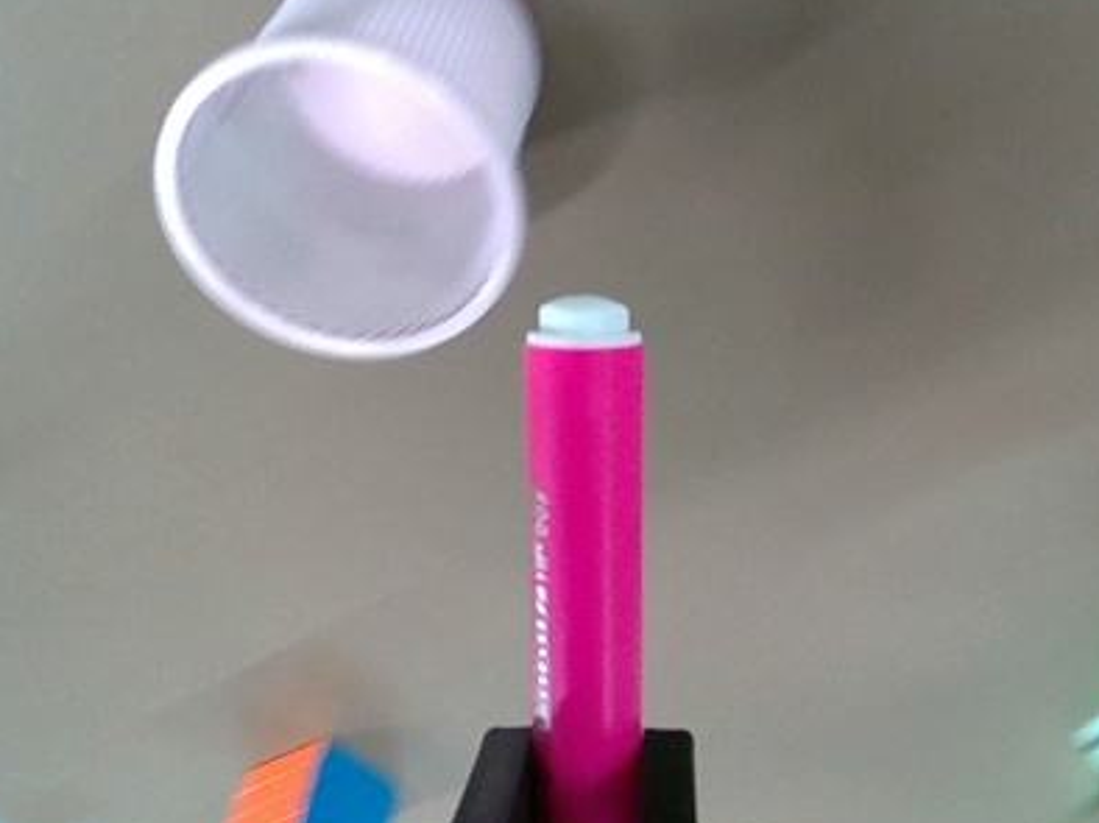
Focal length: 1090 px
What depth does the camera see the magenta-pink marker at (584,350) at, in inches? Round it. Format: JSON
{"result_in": 5}
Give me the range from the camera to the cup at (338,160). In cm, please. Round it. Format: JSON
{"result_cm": 35}
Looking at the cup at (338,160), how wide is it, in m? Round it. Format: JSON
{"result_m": 0.08}
